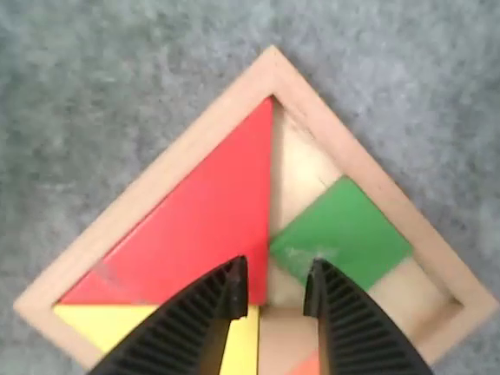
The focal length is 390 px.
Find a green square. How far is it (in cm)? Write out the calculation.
Pixel: (342, 229)
Endpoints: (305, 210), (372, 284)
Apparent size = √((372 − 305)² + (284 − 210)²) = 100 px
Physical size ≈ 3.6 cm
Distance = focal length × physical size / apparent size = 390 × 3.6 / 100 = 14.0 cm
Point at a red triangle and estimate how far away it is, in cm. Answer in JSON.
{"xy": [211, 220], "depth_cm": 12.9}
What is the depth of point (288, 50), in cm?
12.8
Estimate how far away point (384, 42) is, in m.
0.13
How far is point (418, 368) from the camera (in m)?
0.09
